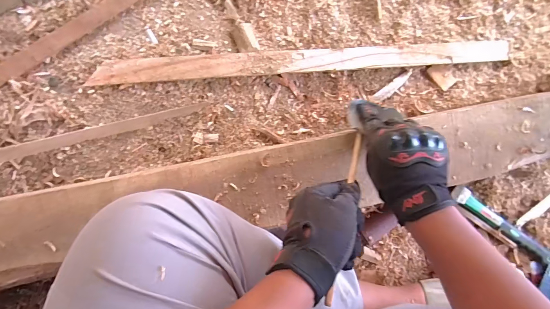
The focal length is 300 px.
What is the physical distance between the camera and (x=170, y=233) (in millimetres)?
298

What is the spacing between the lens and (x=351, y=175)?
1.325 ft

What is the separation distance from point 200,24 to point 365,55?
0.282 m

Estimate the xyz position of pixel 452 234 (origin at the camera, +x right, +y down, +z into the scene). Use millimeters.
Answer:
(196, 89, 332)

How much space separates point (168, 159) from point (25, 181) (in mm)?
204

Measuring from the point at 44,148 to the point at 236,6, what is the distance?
369 mm

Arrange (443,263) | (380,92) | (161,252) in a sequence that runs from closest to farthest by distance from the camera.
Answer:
(161,252) → (443,263) → (380,92)

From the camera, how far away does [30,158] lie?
44.2cm

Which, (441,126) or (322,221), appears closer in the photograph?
(322,221)

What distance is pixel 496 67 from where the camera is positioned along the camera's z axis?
0.564 m

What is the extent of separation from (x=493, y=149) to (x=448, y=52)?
190 millimetres

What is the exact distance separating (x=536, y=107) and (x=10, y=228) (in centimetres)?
80.9

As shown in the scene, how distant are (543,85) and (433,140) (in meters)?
0.392

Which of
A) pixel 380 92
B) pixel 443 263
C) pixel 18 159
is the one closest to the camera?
pixel 443 263

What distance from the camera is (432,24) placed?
556mm

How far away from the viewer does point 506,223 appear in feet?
1.816

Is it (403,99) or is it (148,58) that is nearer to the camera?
(148,58)

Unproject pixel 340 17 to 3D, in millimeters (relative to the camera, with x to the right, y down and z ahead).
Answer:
(114, -240, 528)

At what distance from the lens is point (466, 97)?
1.813 feet

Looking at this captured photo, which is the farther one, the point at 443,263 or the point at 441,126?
the point at 441,126

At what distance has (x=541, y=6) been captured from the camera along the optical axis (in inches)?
23.20

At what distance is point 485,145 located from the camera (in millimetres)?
497

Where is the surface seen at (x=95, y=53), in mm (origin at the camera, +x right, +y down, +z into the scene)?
(-270, -152, 452)
